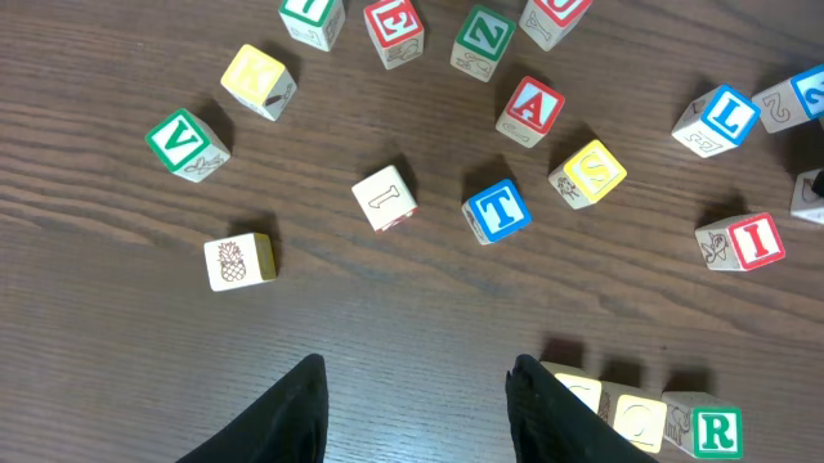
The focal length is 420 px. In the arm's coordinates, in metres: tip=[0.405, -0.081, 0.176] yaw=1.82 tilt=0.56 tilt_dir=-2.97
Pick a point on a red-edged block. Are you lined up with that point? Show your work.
Red-edged block: pixel (753, 233)
Where the gripper would land: (399, 312)
Offset right in the image: about 0.217 m
Offset up in the image: about 0.051 m
Image right, in the arm's axes = (cos(yaw), sin(yaw)) = (cos(1.82), sin(1.82)) = (-0.247, 0.969)
Image up, in the arm's axes = (-sin(yaw), cos(yaw)) = (-0.969, -0.247)
Move = offset right * image right + offset up * image up = 0.217 * (-0.247, 0.969) + 0.051 * (-0.969, -0.247) = (-0.103, 0.198) m
Target = tip + move = (0.405, -0.081) + (-0.103, 0.198) = (0.302, 0.117) m
Length of the move = sqrt((-0.103)^2 + 0.198^2) = 0.223 m
Lined up (within 0.02 m)? 0.223 >= 0.02, so no
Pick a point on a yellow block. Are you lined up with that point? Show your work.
Yellow block: pixel (252, 72)
Where the gripper would land: (399, 312)
Offset right in the image: about -0.093 m
Offset up in the image: about 0.147 m
Image right, in the arm's axes = (cos(yaw), sin(yaw)) = (cos(1.82), sin(1.82)) = (-0.247, 0.969)
Image up, in the arm's axes = (-sin(yaw), cos(yaw)) = (-0.969, -0.247)
Move = offset right * image right + offset up * image up = -0.093 * (-0.247, 0.969) + 0.147 * (-0.969, -0.247) = (-0.119, -0.126) m
Target = tip + move = (0.405, -0.081) + (-0.119, -0.126) = (0.286, -0.207) m
Length of the move = sqrt((-0.119)^2 + (-0.126)^2) = 0.173 m
Lined up (within 0.02 m)? 0.173 >= 0.02, so no
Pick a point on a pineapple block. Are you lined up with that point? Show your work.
Pineapple block: pixel (238, 255)
Where the gripper would land: (399, 312)
Offset right in the image: about -0.096 m
Offset up in the image: about 0.035 m
Image right, in the arm's axes = (cos(yaw), sin(yaw)) = (cos(1.82), sin(1.82)) = (-0.247, 0.969)
Image up, in the arm's axes = (-sin(yaw), cos(yaw)) = (-0.969, -0.247)
Move = offset right * image right + offset up * image up = -0.096 * (-0.247, 0.969) + 0.035 * (-0.969, -0.247) = (-0.010, -0.102) m
Target = tip + move = (0.405, -0.081) + (-0.010, -0.102) = (0.395, -0.183) m
Length of the move = sqrt((-0.010)^2 + (-0.102)^2) = 0.102 m
Lined up (within 0.02 m)? 0.102 >= 0.02, so no
